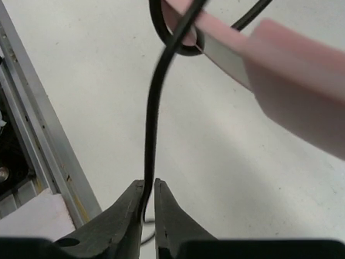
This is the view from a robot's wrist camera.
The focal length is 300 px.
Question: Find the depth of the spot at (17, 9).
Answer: around 49.1 cm

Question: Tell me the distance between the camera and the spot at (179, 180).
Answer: around 30.8 cm

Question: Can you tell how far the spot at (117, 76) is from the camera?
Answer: around 38.3 cm

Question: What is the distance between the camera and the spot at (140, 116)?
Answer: around 35.0 cm

